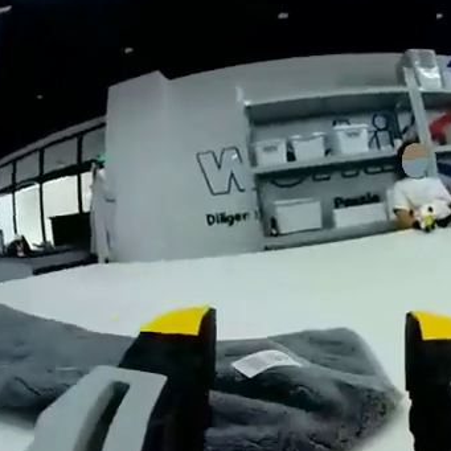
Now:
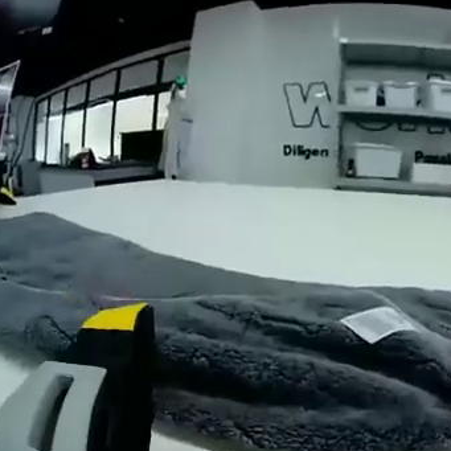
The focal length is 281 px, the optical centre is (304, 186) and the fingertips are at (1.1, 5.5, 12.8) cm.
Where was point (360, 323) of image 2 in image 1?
[246, 365]
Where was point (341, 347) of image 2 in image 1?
[231, 383]
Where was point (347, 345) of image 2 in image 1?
[235, 382]
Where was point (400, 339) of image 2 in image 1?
[272, 372]
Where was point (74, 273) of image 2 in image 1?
[30, 353]
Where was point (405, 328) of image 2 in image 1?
[280, 364]
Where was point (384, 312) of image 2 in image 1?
[265, 354]
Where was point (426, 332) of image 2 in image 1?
[306, 364]
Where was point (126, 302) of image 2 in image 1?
[79, 369]
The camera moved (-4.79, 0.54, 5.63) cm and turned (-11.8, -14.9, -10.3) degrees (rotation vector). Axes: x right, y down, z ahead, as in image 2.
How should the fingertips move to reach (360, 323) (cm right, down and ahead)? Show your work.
In image 1: (246, 365)
Lens distortion: too large to triangulate
Depth by eye ≈ 15.2 cm
Right of the camera ≈ 3.4 cm
Down from the camera ≈ 8.3 cm
From the fingertips = (right, down, depth) − fingertips = (3.4, 8.3, 15.2) − (1.1, 5.5, 12.8) = (2.3, 2.8, 2.4) cm
Between the fingers? no
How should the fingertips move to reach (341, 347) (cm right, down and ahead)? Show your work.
In image 1: (231, 383)
Lens distortion: too large to triangulate
Depth by eye ≈ 13.9 cm
Right of the camera ≈ 2.1 cm
Down from the camera ≈ 9.1 cm
From the fingertips = (right, down, depth) − fingertips = (2.1, 9.1, 13.9) − (1.1, 5.5, 12.8) = (1.0, 3.6, 1.1) cm
Between the fingers? no
